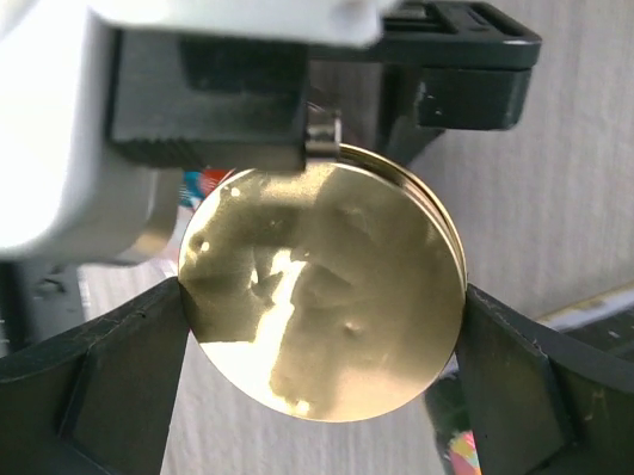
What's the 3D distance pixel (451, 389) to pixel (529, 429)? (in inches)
Around 5.2in.
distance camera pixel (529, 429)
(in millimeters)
Around 91mm.
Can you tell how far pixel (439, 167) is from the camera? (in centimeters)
Around 21.7cm.
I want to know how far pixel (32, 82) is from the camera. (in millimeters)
Around 36mm.
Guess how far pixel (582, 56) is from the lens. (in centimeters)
Around 20.4cm.
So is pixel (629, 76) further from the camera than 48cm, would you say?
No.
